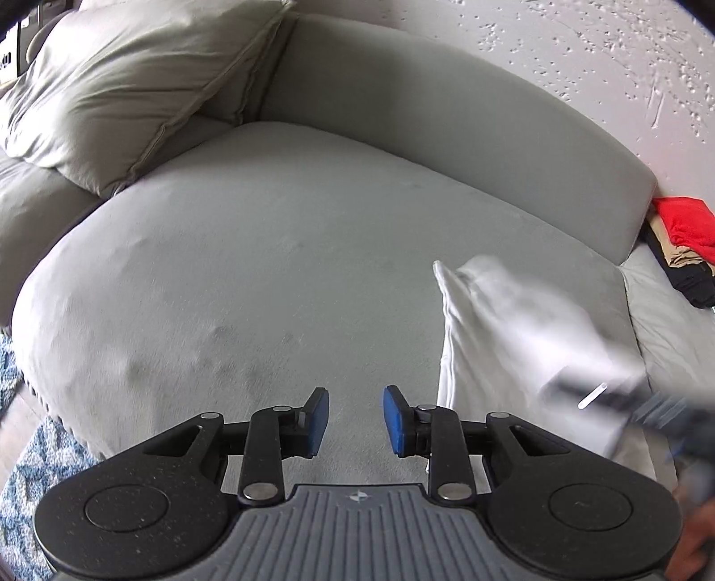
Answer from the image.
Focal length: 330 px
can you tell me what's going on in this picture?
an open black gripper faces a grey sofa with a pillow, a white cloth on the seat and a stack of folded fabric at the far end, while a blurry dark object and part of a hand show at the right edge.
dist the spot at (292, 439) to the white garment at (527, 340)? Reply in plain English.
Somewhere around 11.5 in.
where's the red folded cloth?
it's on top of a small stack of folded fabric, at the far right end of the sofa.
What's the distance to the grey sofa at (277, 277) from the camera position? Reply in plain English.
11.2 in from the camera.
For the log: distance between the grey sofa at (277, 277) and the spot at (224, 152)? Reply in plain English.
roughly 11.6 in
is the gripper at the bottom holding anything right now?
no, its jaws are open and there's nothing between them.
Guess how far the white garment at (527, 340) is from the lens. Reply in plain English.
Maybe 12.3 in.
